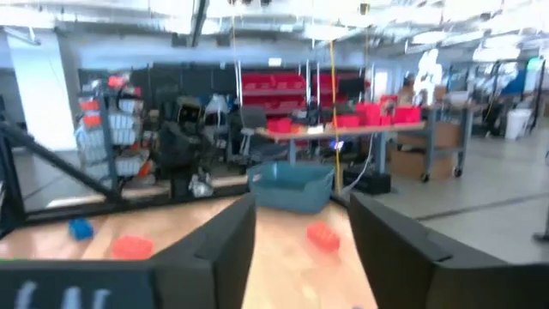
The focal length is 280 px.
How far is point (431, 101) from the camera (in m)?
3.355
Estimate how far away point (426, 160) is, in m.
3.405
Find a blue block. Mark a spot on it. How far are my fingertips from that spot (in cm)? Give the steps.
Where the fingertips would meet: pixel (302, 203), depth: about 10.9 cm
Blue block: pixel (81, 228), depth: about 55.0 cm
Ahead = object depth - fingertip depth = 55.0 - 10.9 = 44.1 cm
Right of the fingertips: about -40.1 cm
Down from the fingertips: about 12.7 cm
Straight-line distance = sqrt(ahead^2 + right^2 + down^2) = sqrt(44.1^2 + (-40.1)^2 + 12.7^2) = 60.9 cm
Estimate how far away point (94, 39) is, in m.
4.360
